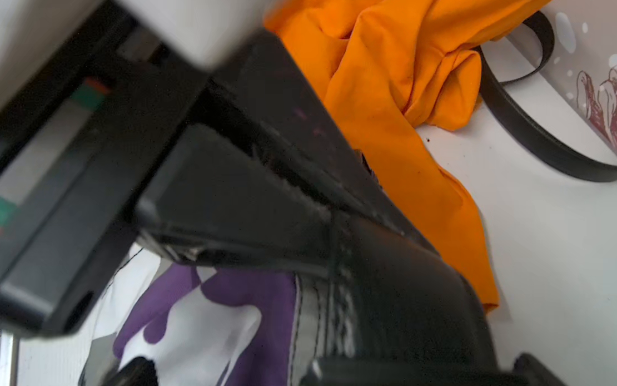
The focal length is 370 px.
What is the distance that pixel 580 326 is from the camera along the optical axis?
1.214 ft

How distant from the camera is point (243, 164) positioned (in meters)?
0.081

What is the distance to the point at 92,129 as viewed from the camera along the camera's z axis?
73 millimetres

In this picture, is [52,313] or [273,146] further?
[273,146]

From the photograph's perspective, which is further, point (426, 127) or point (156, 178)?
point (426, 127)

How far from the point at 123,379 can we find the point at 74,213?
0.040 meters

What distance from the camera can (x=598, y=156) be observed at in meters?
0.492

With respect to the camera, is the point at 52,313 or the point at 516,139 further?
the point at 516,139

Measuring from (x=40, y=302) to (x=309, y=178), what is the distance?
2.18 inches

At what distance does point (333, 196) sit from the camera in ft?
0.309

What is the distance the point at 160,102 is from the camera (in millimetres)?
78

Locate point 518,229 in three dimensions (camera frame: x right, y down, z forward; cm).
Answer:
(24.4, 3.8, 42.1)

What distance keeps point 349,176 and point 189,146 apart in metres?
0.038

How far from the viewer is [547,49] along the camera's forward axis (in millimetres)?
552

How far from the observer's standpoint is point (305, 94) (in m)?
0.091

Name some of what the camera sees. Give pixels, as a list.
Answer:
- black leather belt [402,311]

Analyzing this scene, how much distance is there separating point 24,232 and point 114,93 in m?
0.028

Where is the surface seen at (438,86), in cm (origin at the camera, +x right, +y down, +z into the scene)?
(16.7, -12.7, 45.7)
